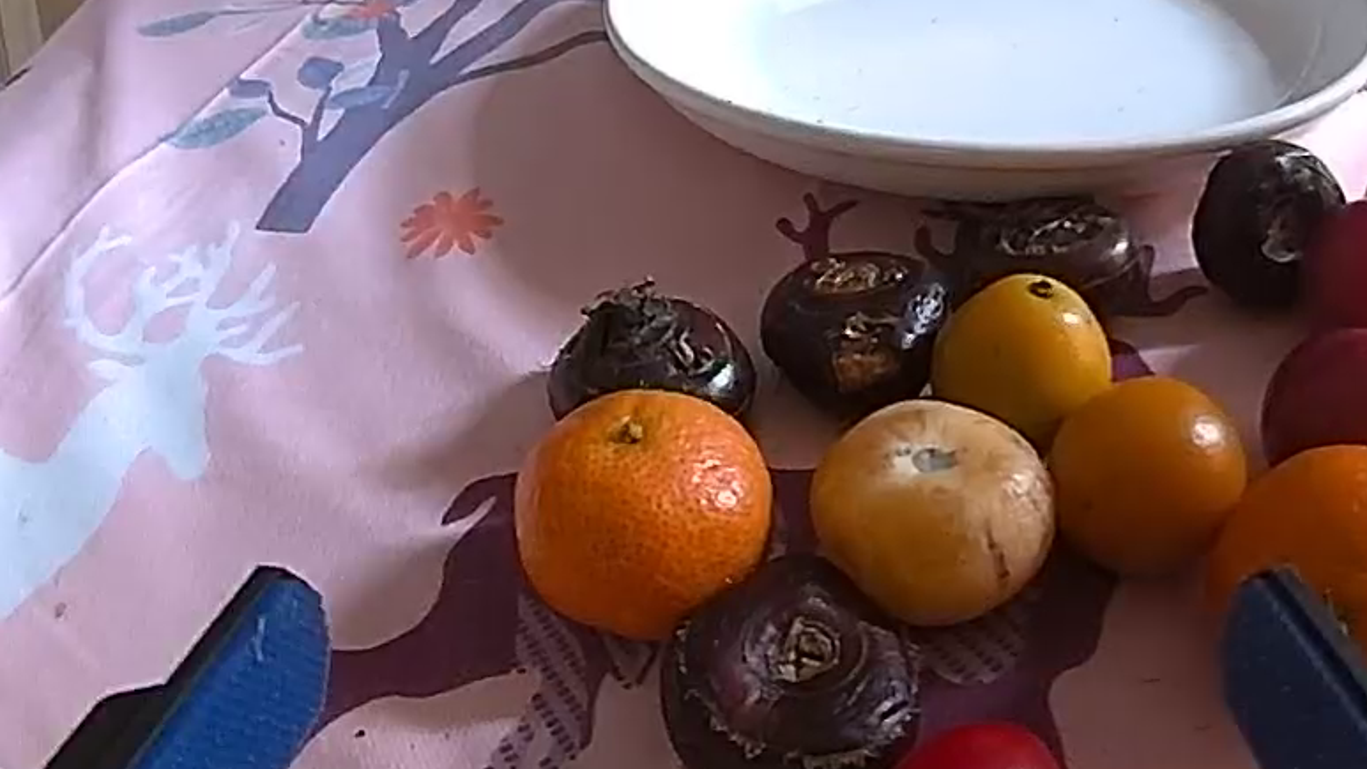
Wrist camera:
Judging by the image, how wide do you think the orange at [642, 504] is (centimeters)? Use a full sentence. The true width of the orange at [642, 504] is 4.6 cm.
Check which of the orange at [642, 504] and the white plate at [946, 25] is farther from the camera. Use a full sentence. In this photo, of the orange at [642, 504] and the white plate at [946, 25], the more distant one is the white plate.
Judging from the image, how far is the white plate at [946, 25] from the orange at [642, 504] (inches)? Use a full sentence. The estimated distance from the orange at [642, 504] to the white plate at [946, 25] is 9.7 in.
